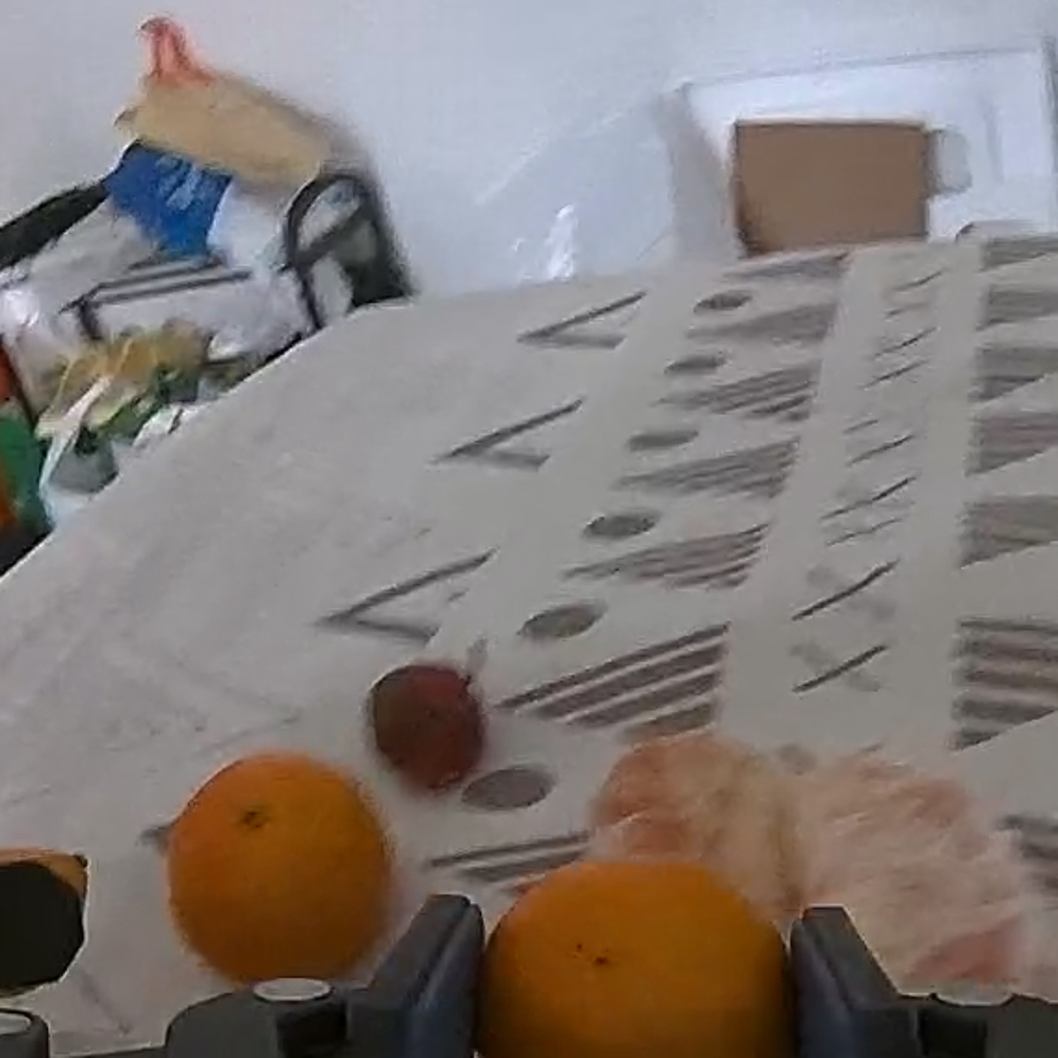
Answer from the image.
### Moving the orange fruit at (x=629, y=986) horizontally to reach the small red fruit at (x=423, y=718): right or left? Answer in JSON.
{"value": "left"}

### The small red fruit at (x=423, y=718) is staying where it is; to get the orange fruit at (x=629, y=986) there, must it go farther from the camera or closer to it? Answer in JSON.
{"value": "farther"}

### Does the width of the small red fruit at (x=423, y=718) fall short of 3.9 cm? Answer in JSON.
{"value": true}

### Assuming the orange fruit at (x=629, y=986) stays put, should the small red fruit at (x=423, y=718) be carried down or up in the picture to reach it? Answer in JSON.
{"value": "down"}

